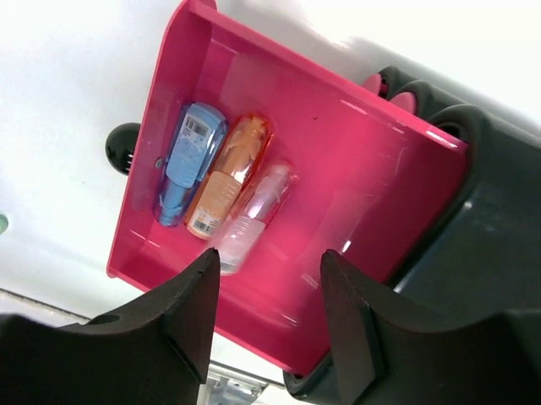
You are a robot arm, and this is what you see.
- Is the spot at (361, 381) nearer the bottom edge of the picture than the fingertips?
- yes
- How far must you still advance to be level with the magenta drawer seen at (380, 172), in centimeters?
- 4.7 cm
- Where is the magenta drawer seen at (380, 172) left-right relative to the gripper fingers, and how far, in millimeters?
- 58 mm to the right
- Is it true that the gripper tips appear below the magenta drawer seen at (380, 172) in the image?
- yes
